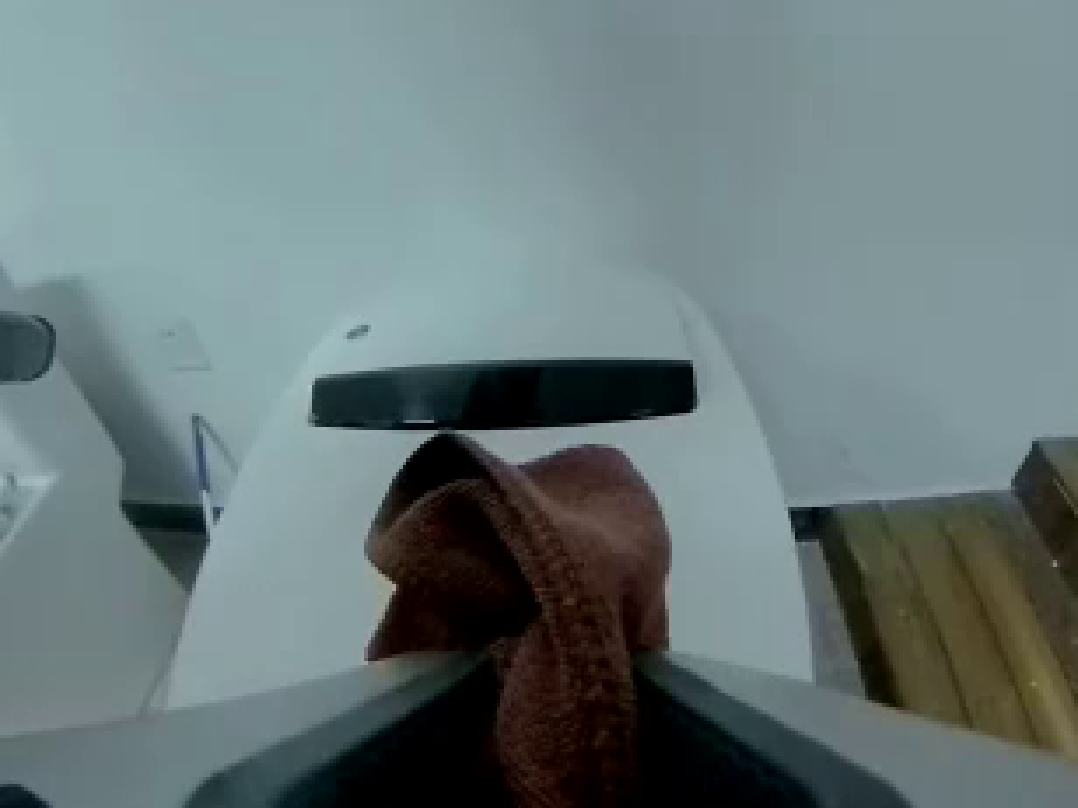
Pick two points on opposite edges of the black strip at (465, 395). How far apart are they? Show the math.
Real size ≈ 29.2 cm
Edge pixels: (313, 395), (694, 395)
Size in pixels = 694 − 313 = 381 px
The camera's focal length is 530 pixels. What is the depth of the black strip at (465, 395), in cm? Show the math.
Distance from the camera = focal length × real size / size in pixels = 530 × 29.2 / 381 = 40.6 cm
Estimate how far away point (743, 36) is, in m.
0.403
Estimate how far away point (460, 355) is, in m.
0.392
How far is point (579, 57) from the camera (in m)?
0.427
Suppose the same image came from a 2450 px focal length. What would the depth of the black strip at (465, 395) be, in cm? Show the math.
Distance from the camera = focal length × real size / size in pixels = 2450 × 29.2 / 381 = 187.8 cm
